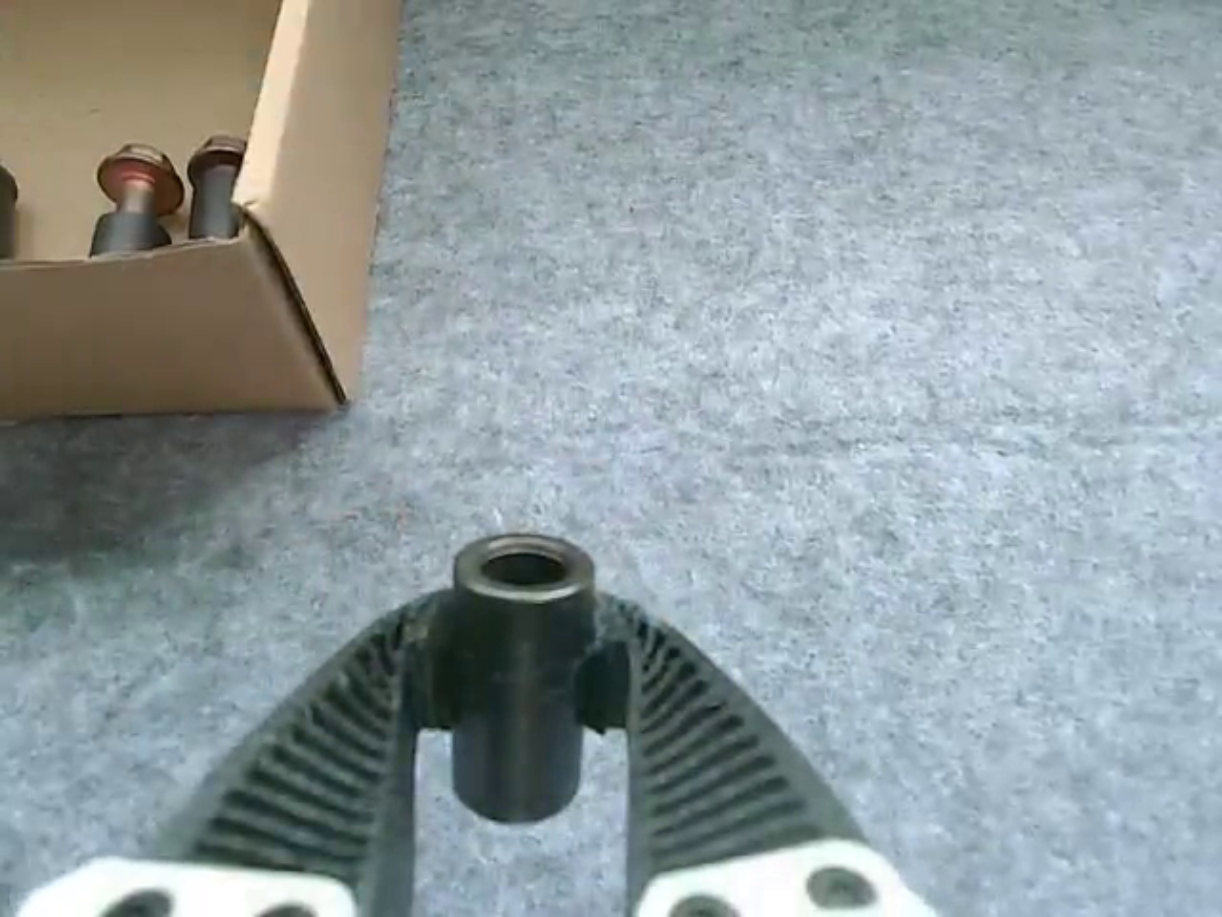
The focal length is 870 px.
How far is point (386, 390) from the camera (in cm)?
20.3
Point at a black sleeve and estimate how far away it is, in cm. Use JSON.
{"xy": [518, 660], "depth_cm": 10.9}
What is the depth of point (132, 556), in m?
0.183
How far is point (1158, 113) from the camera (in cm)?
24.7
